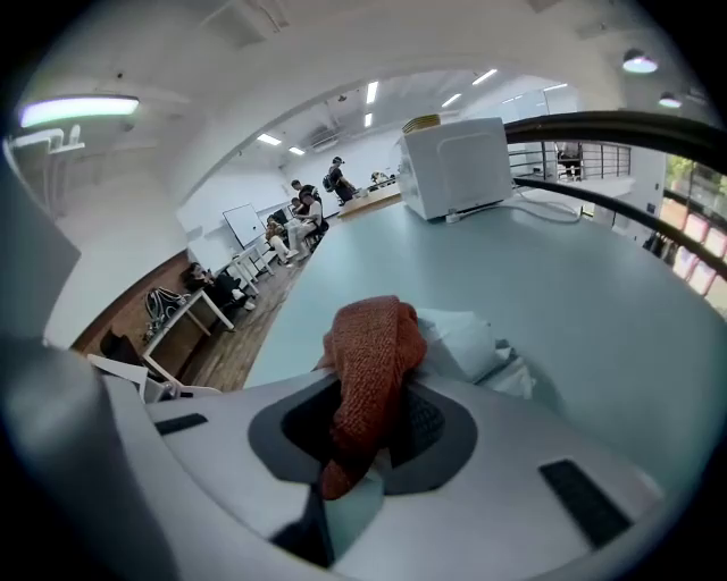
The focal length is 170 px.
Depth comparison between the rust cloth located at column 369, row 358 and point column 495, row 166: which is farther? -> Point column 495, row 166.
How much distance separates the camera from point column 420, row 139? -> 34.1 cm.
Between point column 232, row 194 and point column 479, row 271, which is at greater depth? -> Point column 232, row 194.
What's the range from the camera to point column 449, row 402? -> 6.3 cm.
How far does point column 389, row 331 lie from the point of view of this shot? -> 8.9 cm.
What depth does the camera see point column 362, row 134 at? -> 459.1 cm.
